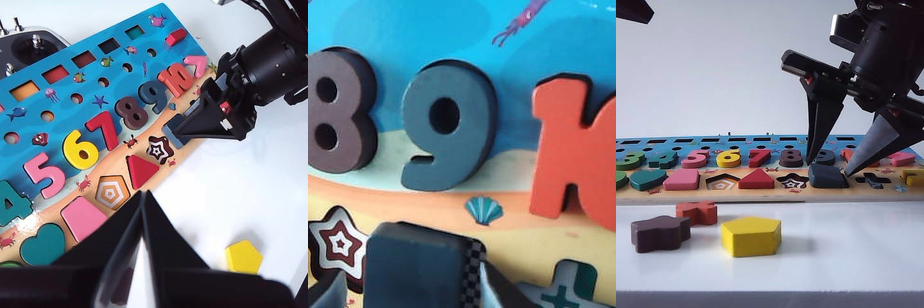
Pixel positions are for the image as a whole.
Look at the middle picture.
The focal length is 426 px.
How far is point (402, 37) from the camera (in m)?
0.132
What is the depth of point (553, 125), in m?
0.116
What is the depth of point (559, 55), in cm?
11.7
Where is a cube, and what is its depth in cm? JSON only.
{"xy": [416, 275], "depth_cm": 14.1}
